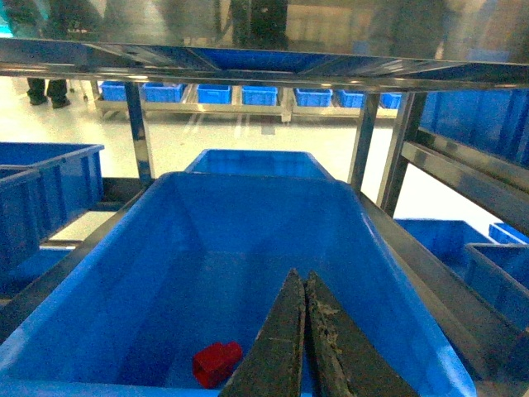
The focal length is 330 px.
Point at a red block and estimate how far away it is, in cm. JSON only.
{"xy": [216, 362], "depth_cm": 37.8}
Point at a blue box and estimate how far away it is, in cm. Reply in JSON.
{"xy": [125, 274], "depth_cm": 40.1}
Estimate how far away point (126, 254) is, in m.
0.408
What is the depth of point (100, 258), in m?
0.343
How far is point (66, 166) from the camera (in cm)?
80.9
